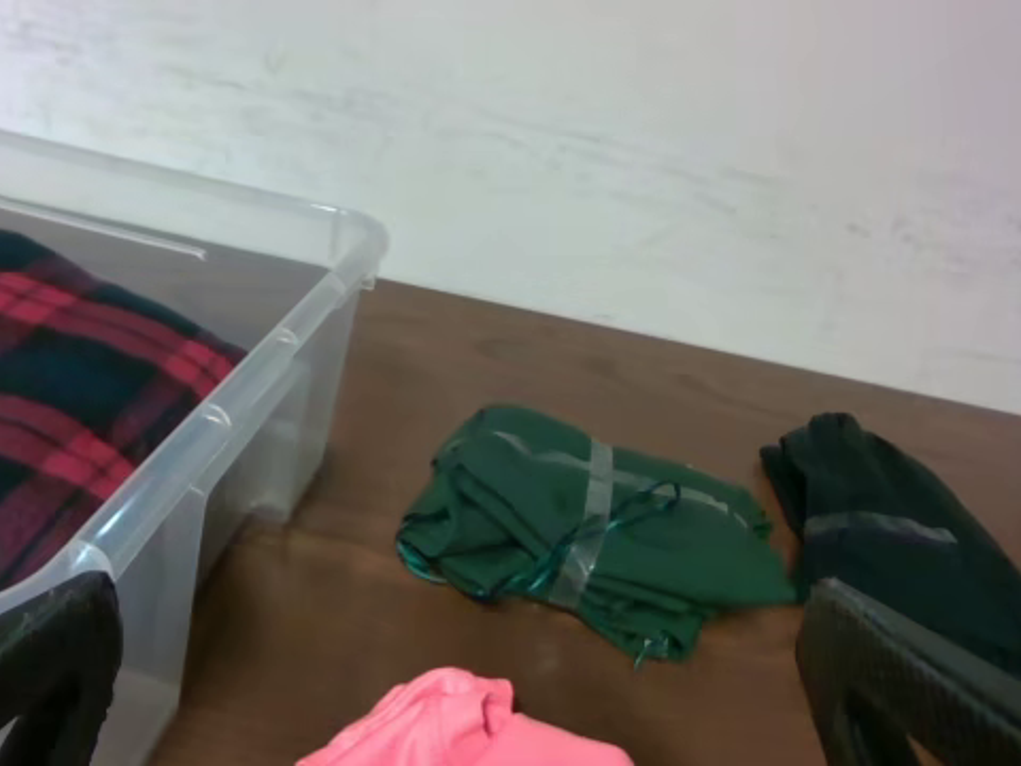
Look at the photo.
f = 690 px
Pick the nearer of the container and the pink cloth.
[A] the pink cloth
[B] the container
[A] the pink cloth
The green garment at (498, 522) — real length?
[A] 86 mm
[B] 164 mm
[B] 164 mm
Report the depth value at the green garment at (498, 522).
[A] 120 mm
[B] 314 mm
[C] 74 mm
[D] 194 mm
[B] 314 mm
